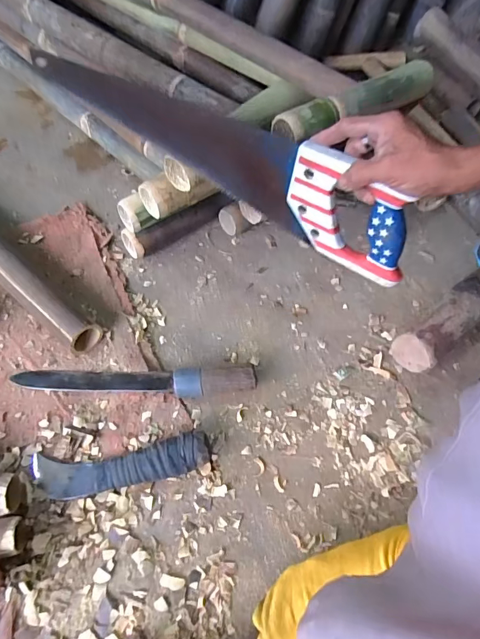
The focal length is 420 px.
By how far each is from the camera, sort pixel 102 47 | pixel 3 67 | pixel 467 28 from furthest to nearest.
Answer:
1. pixel 467 28
2. pixel 3 67
3. pixel 102 47

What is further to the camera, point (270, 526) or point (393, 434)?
point (393, 434)

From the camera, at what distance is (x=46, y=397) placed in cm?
54.4

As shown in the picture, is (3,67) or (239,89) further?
(3,67)

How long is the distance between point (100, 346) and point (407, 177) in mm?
438

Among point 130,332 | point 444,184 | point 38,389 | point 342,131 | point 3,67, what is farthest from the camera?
point 3,67

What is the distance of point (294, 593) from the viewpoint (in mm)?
397

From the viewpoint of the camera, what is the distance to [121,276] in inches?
26.25

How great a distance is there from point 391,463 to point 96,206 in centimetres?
62.7

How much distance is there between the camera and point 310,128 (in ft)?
1.58

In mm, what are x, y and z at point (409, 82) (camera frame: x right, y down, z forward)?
(221, -309, 549)

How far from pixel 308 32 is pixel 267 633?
1063 mm

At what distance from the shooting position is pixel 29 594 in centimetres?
44.0

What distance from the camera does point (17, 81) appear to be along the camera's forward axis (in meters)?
0.91

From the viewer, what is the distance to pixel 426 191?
367 mm

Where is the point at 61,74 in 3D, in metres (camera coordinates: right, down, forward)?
(-0.216, -0.296, 0.508)

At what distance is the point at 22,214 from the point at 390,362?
0.65 m

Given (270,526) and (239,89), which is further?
(239,89)

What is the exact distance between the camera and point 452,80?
2.770ft

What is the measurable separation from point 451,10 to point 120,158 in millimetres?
885

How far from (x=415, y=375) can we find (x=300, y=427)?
185 mm

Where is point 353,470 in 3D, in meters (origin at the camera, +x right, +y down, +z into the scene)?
(0.143, 0.191, 0.532)

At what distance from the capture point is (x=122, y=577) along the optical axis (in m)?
0.46
